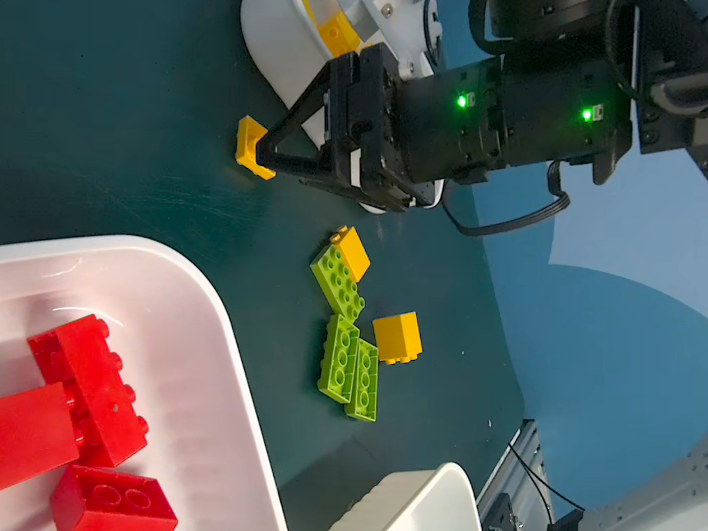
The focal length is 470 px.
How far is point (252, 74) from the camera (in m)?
0.362
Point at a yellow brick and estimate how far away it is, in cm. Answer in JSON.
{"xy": [248, 130], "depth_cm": 33.4}
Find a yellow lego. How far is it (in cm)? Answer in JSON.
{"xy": [346, 240], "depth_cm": 40.7}
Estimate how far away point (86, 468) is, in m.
0.214
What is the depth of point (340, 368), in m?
0.381
